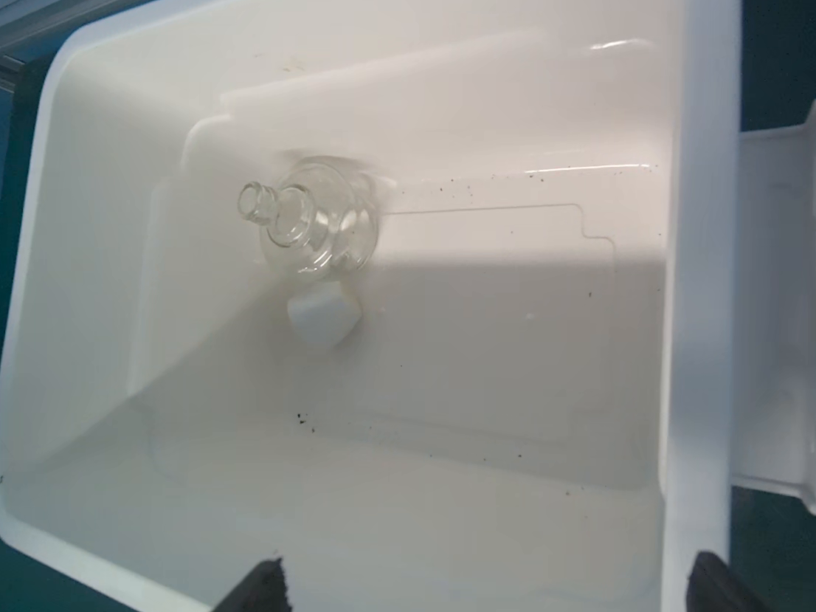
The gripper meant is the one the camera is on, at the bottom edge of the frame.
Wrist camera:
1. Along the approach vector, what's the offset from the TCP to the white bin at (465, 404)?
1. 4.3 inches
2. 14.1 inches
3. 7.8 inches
3
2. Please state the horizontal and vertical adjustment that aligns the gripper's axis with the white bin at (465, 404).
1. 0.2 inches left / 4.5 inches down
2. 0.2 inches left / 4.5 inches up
1
